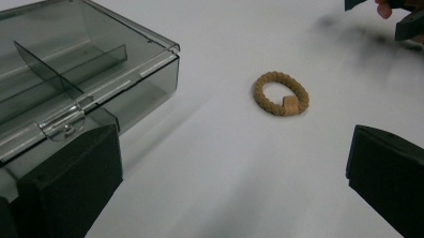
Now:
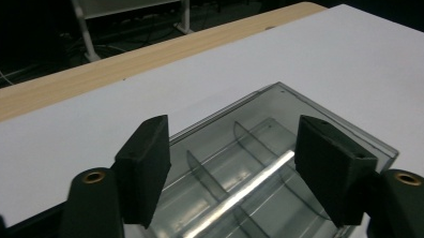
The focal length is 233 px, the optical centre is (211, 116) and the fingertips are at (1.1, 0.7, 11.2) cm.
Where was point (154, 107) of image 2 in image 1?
out of view
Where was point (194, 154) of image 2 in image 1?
out of view
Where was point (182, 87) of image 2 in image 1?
out of view
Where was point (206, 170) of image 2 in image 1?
out of view
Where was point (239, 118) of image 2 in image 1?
[19, 37]
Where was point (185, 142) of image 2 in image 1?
out of view
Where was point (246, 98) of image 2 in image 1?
[20, 9]
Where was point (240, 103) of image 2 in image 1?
[7, 14]
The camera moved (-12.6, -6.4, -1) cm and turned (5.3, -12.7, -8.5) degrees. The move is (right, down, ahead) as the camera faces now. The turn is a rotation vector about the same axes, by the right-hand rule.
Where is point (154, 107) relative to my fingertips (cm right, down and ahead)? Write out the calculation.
Same point in image 1: out of view, so can't triangulate
Estimated depth ≈ 27.3 cm
Right of the camera = (x - centre x) * depth / focal length = (154 - 211) * 27.3 / 233 = -6.7 cm
Down from the camera = (y - centre y) * depth / focal length = (107 - 116) * 27.3 / 233 = -1.1 cm
Offset = (right, down, depth) - fingertips = (-6.7, -1.1, 27.3) - (1.1, 0.7, 11.2) = (-7.8, -1.8, 16.1) cm
If I closed now, would that point be between the fingertips? no
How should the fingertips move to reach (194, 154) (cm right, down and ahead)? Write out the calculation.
Same point in image 1: out of view, so can't triangulate
Estimated depth ≈ 21.4 cm
Right of the camera = (x - centre x) * depth / focal length = (194 - 211) * 21.4 / 233 = -1.6 cm
Down from the camera = (y - centre y) * depth / focal length = (154 - 116) * 21.4 / 233 = 3.5 cm
Offset = (right, down, depth) - fingertips = (-1.6, 3.5, 21.4) - (1.1, 0.7, 11.2) = (-2.7, 2.8, 10.2) cm
If I closed now, would that point be between the fingertips? no
